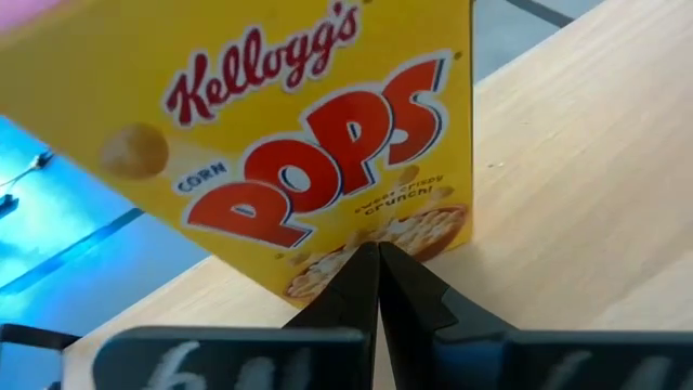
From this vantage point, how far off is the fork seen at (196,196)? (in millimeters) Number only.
Not visible.
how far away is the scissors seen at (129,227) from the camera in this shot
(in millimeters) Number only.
No scissors visible.
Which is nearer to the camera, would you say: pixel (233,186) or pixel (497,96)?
pixel (233,186)
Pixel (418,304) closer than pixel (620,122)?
Yep.
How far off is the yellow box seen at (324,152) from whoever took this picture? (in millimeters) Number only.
76
